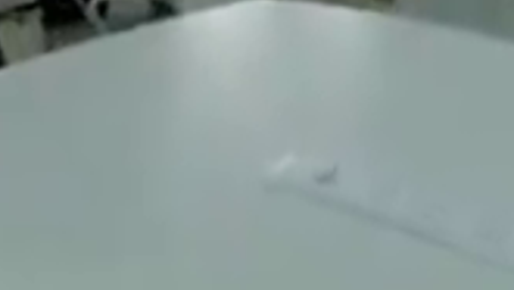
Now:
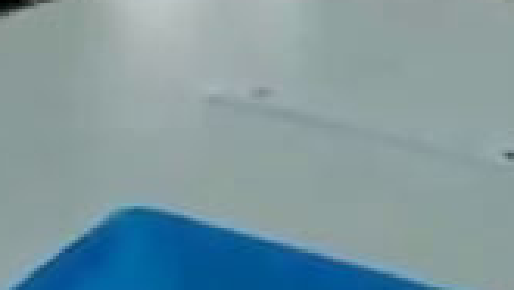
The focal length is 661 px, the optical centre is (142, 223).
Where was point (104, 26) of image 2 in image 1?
[163, 75]
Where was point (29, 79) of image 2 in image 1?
[77, 135]
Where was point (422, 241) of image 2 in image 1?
out of view
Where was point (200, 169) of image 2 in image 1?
[253, 274]
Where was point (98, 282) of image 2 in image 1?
out of view
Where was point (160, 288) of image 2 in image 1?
out of view
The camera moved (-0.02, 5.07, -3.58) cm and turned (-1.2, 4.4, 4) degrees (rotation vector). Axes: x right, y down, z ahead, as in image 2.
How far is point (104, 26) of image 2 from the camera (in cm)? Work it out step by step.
In image 1: (163, 75)
Lens distortion: too large to triangulate
Estimated depth ≈ 74.9 cm
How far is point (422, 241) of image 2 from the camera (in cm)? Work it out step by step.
In image 1: out of view, so can't triangulate
Estimated depth ≈ 31.7 cm
